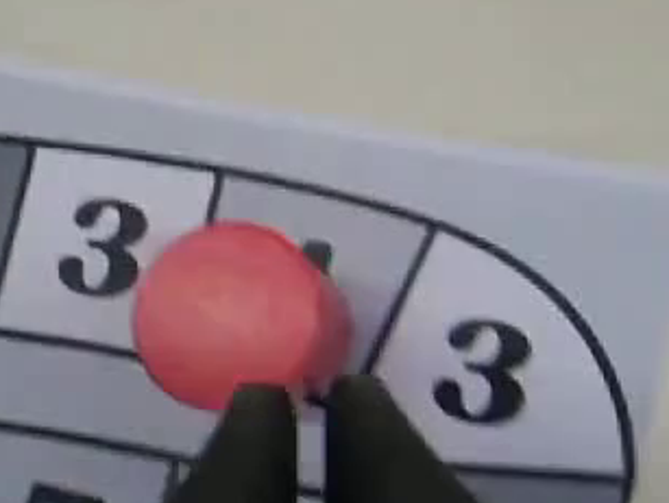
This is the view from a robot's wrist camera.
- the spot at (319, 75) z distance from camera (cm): 24.6
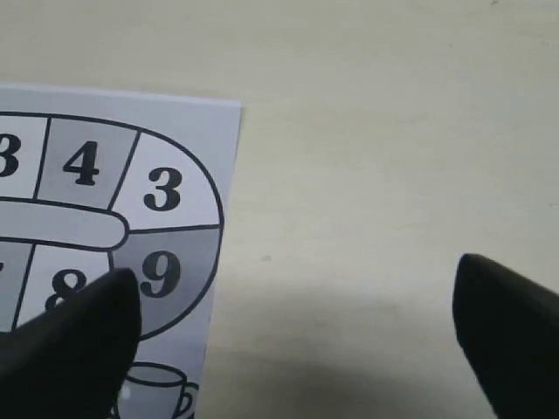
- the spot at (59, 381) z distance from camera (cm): 8.2
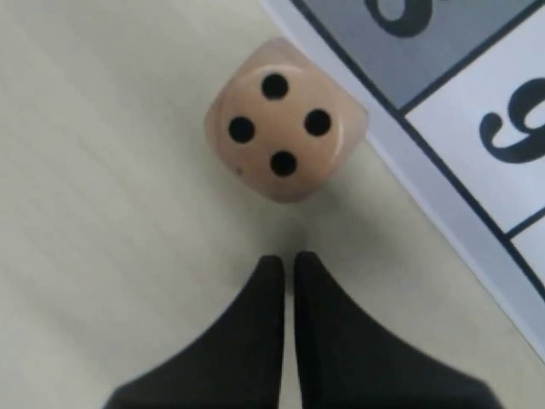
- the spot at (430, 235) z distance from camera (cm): 12.1
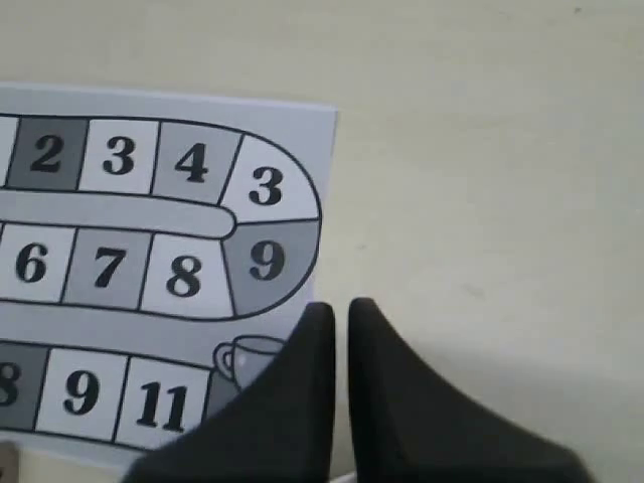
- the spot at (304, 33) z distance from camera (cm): 29.7
